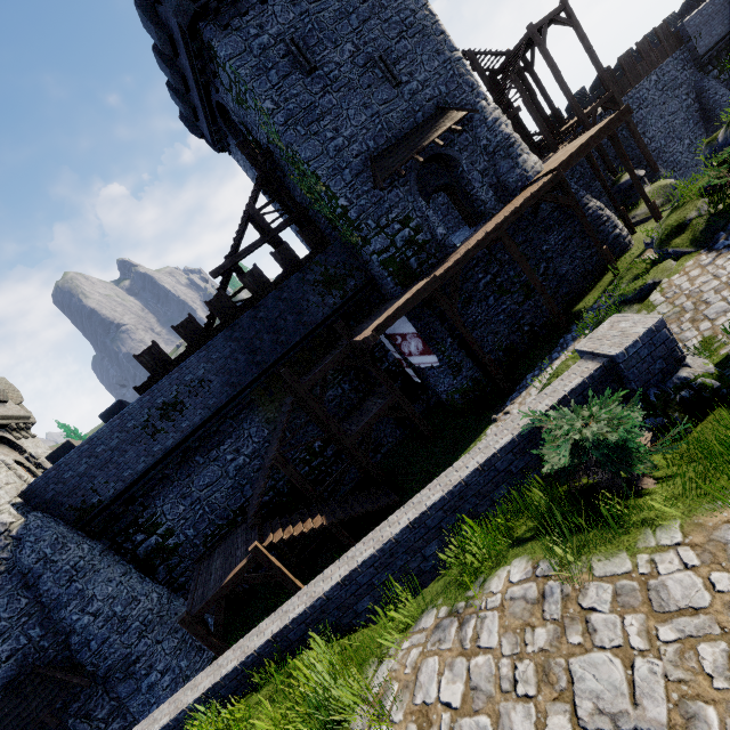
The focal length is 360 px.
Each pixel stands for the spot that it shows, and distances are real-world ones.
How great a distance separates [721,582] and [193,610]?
14241 millimetres

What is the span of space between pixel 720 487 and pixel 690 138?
114 feet

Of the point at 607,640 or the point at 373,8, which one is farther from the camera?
the point at 373,8

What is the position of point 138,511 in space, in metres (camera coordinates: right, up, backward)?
(-10.11, -6.54, -16.30)

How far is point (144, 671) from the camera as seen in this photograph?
13.7m

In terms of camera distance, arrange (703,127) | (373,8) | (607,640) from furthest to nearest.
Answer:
1. (703,127)
2. (373,8)
3. (607,640)

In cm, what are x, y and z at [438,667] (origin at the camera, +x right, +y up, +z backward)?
(76, -314, -379)

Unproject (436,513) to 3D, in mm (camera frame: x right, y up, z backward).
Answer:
(1189, -2484, -6090)

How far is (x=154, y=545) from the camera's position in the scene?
1647 centimetres

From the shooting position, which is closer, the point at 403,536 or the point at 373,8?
the point at 403,536

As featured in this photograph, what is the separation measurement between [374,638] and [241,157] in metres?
25.6

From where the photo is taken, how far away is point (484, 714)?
3184 mm

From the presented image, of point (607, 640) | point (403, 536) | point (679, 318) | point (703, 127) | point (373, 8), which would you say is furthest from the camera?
point (703, 127)

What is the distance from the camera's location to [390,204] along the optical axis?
56.4 ft

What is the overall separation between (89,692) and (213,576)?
638 centimetres

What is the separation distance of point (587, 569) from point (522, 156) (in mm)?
20344

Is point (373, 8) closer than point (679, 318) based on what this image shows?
No

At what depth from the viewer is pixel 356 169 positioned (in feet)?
54.9

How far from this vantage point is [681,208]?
11.8 meters

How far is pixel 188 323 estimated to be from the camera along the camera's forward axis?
57.2 ft

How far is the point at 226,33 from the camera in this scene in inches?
595

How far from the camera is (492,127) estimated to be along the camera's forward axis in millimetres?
18156

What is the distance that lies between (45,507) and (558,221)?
87.6 feet
